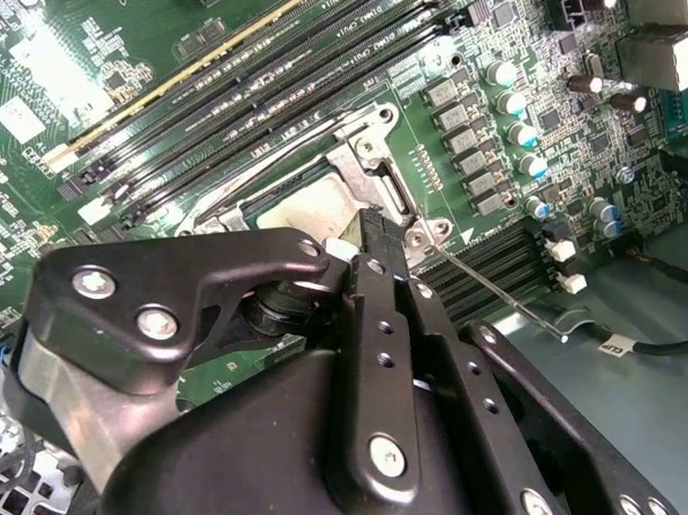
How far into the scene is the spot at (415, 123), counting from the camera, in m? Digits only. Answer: 0.176
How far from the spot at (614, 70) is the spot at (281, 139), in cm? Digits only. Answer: 13.4
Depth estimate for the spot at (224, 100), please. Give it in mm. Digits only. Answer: 161
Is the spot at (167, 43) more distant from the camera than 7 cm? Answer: yes
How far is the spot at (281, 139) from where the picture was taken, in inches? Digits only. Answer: 6.8
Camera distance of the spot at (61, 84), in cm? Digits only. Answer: 15.4
